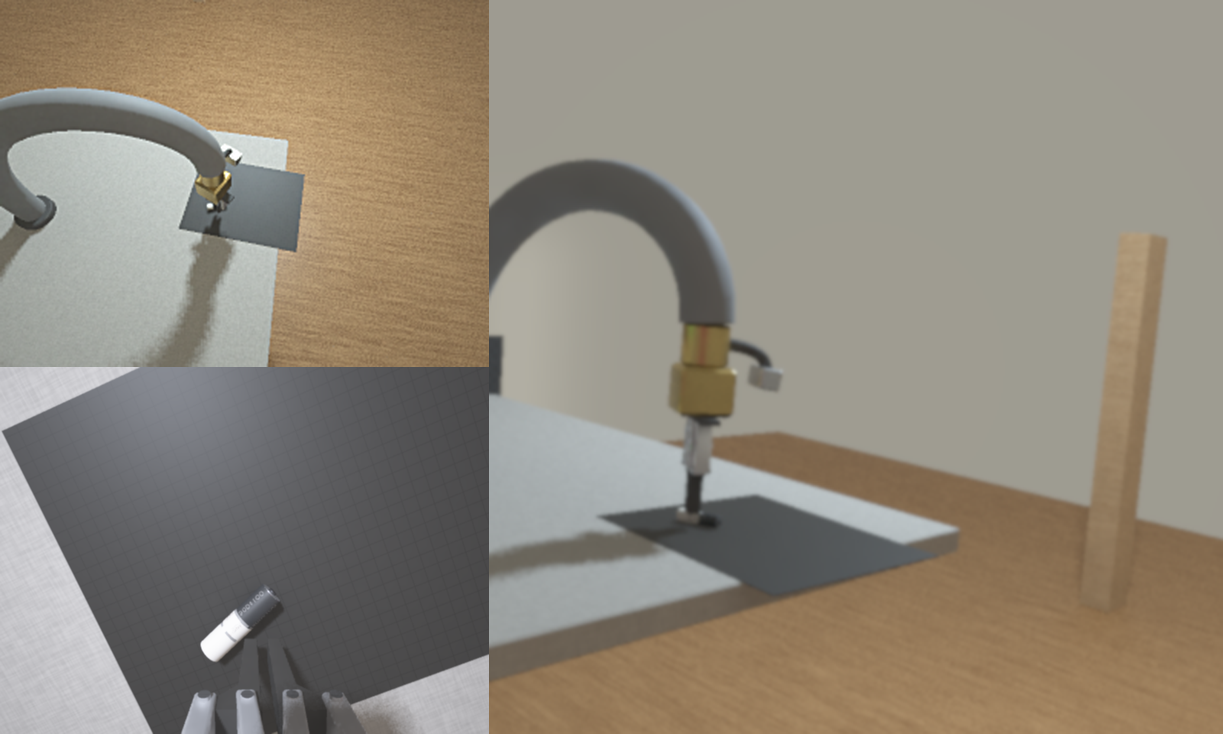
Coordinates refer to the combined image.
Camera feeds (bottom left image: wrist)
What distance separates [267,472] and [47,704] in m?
0.198

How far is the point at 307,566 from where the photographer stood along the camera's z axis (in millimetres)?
153

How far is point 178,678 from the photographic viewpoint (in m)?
0.162

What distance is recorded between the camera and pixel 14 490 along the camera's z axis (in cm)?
15.0

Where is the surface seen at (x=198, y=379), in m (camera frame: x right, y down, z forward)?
(-0.025, -0.092, 0.141)

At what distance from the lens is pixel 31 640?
161 millimetres

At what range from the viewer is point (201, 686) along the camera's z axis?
0.163 meters

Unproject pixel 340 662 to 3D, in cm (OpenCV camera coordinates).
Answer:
(5.8, 6.8, 16.0)

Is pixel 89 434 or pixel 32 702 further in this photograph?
pixel 32 702

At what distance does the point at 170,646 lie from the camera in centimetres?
16.0

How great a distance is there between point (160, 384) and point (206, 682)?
17.4 centimetres

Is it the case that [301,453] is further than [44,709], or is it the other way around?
[44,709]

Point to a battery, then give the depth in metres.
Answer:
(240, 622), 0.143 metres

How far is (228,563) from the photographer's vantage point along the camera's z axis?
6.02 inches

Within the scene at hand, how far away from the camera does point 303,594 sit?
155mm

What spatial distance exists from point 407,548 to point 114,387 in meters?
0.186

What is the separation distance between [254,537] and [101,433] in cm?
10.2
